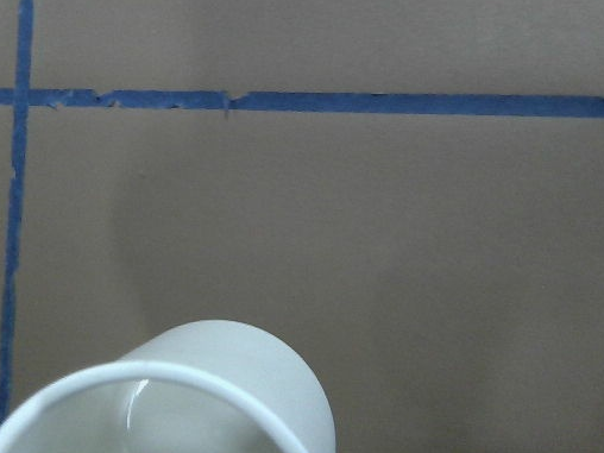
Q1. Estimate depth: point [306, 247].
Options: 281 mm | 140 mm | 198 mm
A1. 281 mm

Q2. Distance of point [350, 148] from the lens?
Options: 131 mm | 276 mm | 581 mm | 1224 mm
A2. 276 mm

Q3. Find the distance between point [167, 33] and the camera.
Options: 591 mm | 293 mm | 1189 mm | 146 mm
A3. 293 mm

